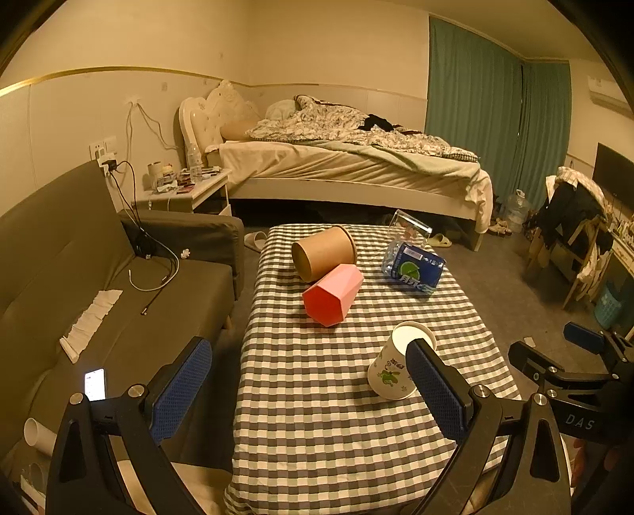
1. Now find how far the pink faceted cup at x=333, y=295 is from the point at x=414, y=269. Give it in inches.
6.9
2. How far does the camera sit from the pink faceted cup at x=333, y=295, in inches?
12.6
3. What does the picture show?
Robot grippers face a checkered-cloth table holding several tipped-over containers, in a bedroom with a sofa, a bed and teal curtains.
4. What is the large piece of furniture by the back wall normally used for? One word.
Sleeping
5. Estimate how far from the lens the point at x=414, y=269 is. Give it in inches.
15.6
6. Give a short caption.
Cups on a checkered tablecloth
